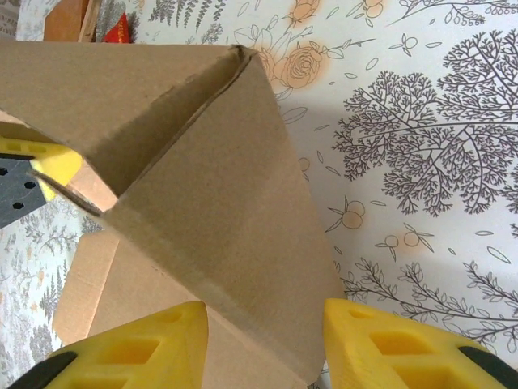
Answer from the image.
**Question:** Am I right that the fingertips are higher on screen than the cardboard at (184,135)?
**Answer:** no

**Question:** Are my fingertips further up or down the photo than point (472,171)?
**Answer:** down

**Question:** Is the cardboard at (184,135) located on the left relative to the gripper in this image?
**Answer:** yes

